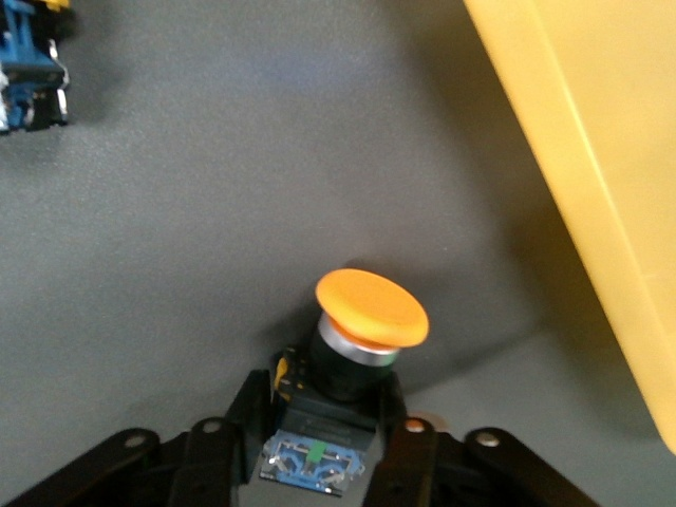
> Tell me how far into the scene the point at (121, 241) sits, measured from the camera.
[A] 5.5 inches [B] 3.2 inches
A
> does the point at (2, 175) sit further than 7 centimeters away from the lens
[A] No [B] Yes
B
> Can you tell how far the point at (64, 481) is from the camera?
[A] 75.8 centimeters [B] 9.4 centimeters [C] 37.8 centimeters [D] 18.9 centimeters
B
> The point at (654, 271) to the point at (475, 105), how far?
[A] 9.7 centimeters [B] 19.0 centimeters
A
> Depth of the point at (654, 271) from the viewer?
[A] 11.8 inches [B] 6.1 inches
B
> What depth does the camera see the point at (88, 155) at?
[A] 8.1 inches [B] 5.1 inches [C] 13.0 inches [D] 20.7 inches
B
